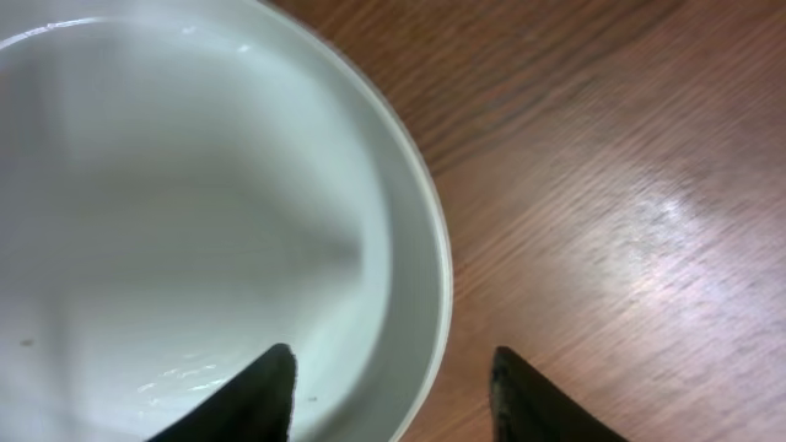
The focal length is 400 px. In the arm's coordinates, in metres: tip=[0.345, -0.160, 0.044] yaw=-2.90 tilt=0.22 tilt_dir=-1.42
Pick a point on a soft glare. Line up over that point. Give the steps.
Soft glare: at (665, 233)
Going straight down, the gripper lands at: (387, 291)
Error right in the image ≈ 0.099 m
Error up in the image ≈ 0.019 m
Image right, in the arm's axes = (cos(yaw), sin(yaw)) = (cos(-2.90), sin(-2.90)) = (-0.971, -0.239)
Image up, in the arm's axes = (-sin(yaw), cos(yaw)) = (0.239, -0.971)
Move = error right * image right + error up * image up = 0.099 * (-0.971, -0.239) + 0.019 * (0.239, -0.971) = (-0.092, -0.042) m
New position = tip + move = (0.345, -0.160) + (-0.092, -0.042) = (0.253, -0.202) m
Distance to move = sqrt((-0.092)^2 + (-0.042)^2) = 0.101 m
Lined up before the move (within 0.02 m)? 0.101 >= 0.02, so no
